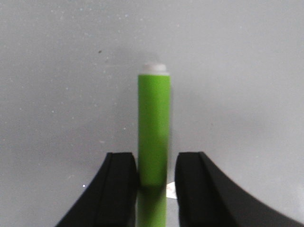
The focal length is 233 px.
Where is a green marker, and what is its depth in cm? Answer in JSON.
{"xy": [154, 127], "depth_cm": 10.2}
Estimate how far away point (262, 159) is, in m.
0.128
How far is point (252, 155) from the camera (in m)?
0.128
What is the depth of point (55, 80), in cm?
11.8
